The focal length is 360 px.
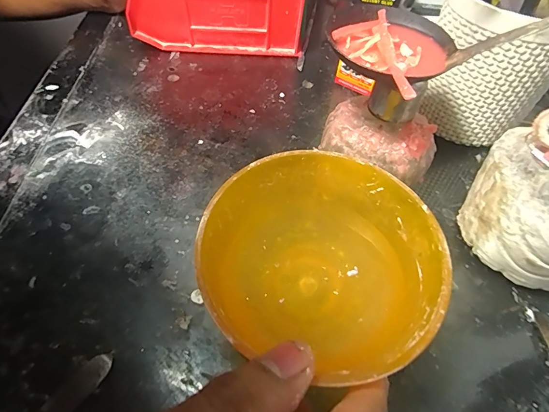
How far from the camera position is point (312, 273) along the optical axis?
20.2 cm

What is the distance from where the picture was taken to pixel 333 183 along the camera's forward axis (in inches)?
8.10

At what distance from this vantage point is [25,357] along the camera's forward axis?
7.43 inches

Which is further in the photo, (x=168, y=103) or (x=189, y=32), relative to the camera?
(x=189, y=32)

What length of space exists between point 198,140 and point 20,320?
0.163 meters

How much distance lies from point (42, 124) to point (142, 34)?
131 millimetres

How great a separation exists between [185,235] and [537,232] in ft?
0.650

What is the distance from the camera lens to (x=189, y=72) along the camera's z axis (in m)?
0.348

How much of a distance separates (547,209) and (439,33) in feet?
0.368

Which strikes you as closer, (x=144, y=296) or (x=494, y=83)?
(x=144, y=296)

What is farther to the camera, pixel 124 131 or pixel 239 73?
pixel 239 73

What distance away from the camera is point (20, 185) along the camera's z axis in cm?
25.4

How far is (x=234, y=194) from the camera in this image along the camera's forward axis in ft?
0.609

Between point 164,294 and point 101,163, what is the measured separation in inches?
4.71

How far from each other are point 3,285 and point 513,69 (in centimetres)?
34.3

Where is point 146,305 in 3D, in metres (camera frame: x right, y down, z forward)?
(-0.072, 0.055, 0.207)

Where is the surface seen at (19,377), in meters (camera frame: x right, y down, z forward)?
(-0.124, 0.083, 0.183)

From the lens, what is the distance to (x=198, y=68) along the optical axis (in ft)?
1.151

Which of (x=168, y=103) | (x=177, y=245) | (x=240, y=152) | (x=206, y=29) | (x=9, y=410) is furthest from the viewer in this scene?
(x=206, y=29)

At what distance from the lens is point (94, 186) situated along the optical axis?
256mm

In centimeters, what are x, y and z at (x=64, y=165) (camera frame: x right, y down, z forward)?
(-15.4, -3.1, 26.6)

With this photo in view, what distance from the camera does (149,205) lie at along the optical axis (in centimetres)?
24.8

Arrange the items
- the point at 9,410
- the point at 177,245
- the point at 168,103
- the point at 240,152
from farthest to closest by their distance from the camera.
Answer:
the point at 168,103, the point at 240,152, the point at 177,245, the point at 9,410
